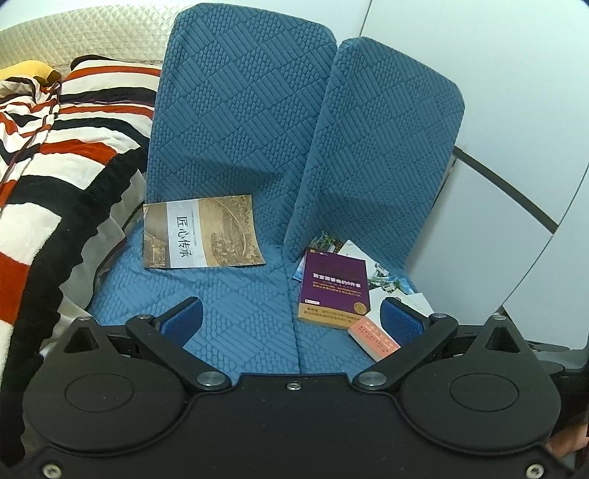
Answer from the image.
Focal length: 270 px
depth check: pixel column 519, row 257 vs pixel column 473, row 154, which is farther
Farther: pixel column 473, row 154
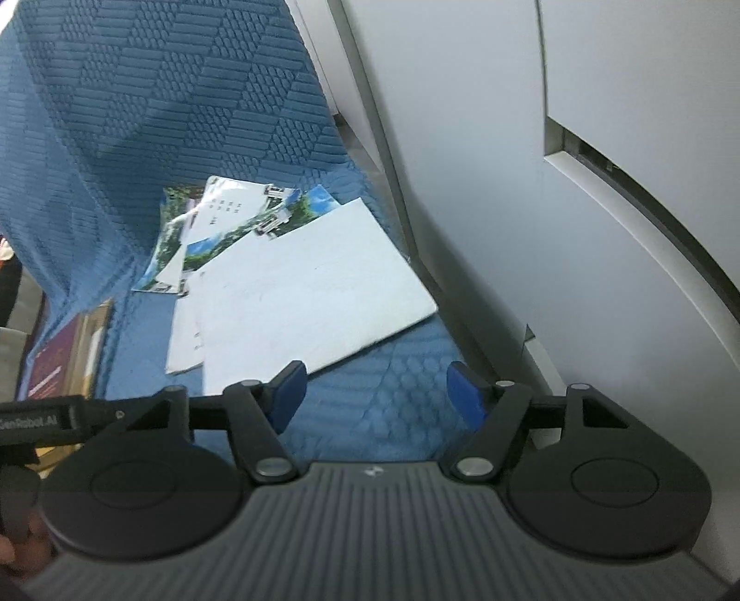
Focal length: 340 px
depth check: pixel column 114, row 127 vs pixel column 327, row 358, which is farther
Farther: pixel column 114, row 127
